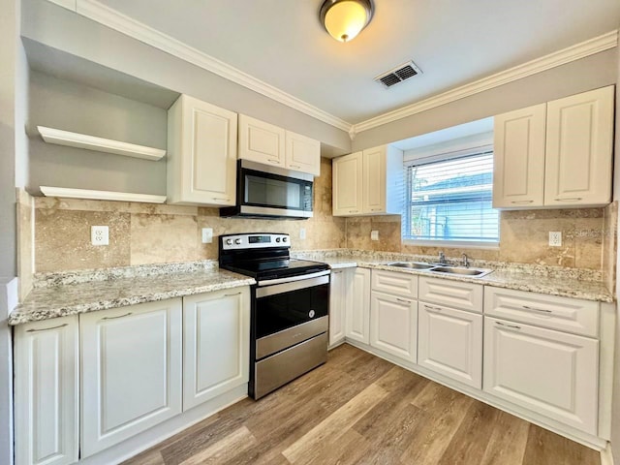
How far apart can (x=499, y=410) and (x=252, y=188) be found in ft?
8.07

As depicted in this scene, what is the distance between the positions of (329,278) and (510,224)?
1656 millimetres

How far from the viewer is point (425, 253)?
284cm

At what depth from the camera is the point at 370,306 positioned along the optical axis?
2.62m

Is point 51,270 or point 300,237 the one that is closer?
point 51,270

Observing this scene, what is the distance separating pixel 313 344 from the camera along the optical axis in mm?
2312

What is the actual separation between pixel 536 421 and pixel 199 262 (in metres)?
2.67

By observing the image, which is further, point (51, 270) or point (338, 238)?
point (338, 238)

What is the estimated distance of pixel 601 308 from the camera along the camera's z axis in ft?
4.89

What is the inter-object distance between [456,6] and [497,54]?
64cm

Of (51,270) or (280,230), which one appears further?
(280,230)

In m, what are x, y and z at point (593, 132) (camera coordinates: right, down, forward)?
(1.85, -0.66, 1.71)

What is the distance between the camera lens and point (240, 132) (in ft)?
6.99

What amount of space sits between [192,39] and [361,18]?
3.68ft

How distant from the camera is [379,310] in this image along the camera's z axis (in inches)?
100

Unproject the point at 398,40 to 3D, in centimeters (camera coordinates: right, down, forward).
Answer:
(59, -128, 174)

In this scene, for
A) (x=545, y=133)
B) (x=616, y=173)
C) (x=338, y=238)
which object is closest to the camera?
(x=616, y=173)

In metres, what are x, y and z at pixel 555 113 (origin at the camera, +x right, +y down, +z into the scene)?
(1.73, -0.84, 1.84)

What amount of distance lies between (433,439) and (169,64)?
9.72ft

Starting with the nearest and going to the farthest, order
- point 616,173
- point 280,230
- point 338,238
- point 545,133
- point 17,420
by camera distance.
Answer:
1. point 17,420
2. point 616,173
3. point 545,133
4. point 280,230
5. point 338,238

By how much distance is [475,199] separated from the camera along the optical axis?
8.46ft

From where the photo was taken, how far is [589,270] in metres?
1.90

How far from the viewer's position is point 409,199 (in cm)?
311
